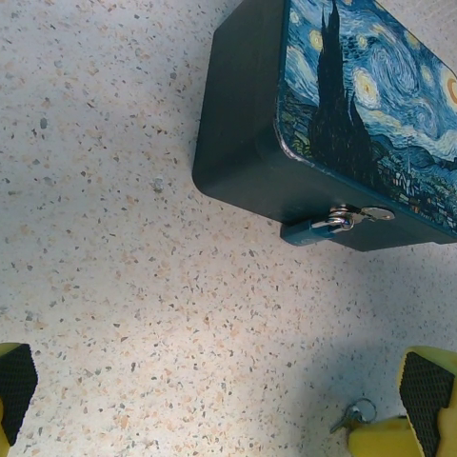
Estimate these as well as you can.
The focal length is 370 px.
Prompt: The gripper tips — how far from the tin at <247, 124> in cm? Round it.
Response: 12

